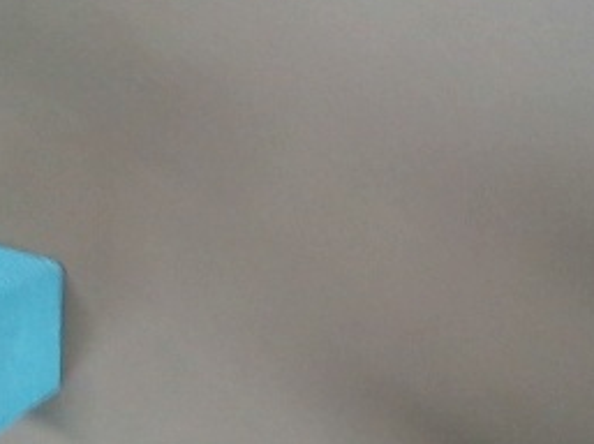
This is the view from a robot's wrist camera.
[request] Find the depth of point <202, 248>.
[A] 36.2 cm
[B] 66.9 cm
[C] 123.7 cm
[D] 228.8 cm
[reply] A
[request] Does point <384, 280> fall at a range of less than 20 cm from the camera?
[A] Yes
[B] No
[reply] B
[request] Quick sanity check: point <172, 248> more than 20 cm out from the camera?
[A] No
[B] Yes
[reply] B
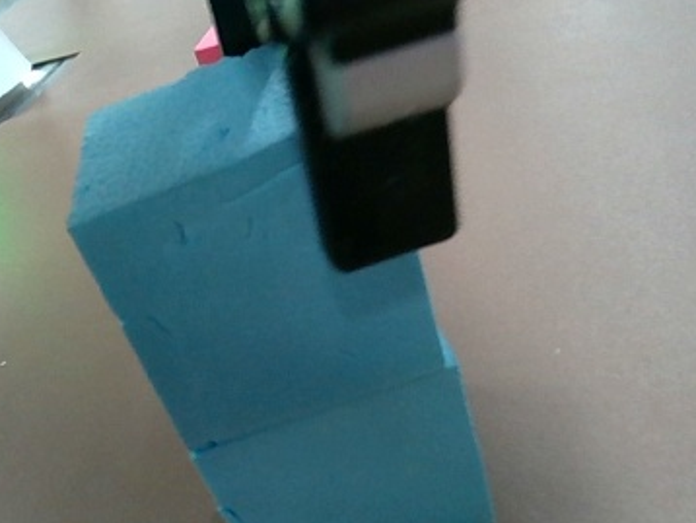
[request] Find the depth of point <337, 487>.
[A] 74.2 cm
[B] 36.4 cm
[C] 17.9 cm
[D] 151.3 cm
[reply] C
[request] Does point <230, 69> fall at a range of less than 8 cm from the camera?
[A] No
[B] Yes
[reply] A
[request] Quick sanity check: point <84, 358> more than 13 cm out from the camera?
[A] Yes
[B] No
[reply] A
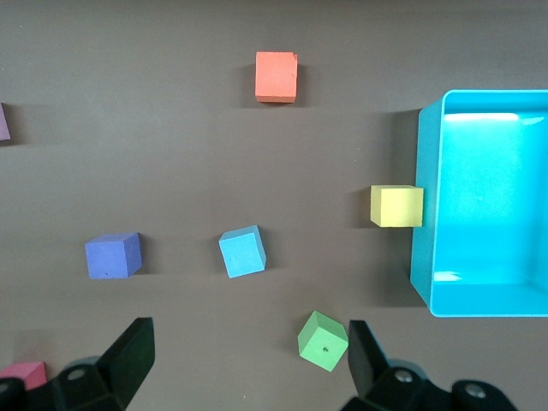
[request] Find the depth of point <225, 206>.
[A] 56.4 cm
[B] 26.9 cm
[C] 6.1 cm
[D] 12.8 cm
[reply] A
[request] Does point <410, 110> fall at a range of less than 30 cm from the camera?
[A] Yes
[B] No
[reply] B
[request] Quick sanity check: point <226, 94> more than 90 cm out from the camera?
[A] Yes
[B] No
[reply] B
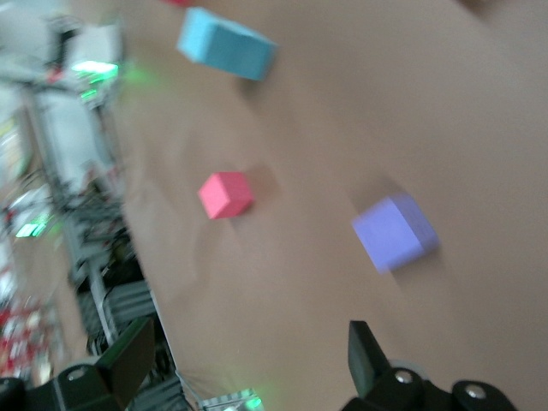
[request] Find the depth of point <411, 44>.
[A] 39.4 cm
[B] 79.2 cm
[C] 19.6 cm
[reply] A
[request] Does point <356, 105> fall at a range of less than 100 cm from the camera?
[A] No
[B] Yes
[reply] B
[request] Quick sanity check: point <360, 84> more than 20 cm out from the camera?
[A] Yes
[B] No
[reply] A
